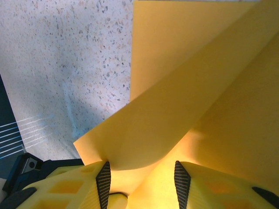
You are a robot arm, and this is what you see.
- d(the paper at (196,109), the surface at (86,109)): 0.125 m
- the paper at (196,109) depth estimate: 0.081 m
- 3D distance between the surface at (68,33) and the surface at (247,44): 0.147 m
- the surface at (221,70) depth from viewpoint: 0.072 m
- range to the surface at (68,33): 0.156 m
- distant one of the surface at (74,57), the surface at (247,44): the surface at (74,57)
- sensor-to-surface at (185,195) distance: 0.074 m
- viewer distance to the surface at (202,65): 0.074 m
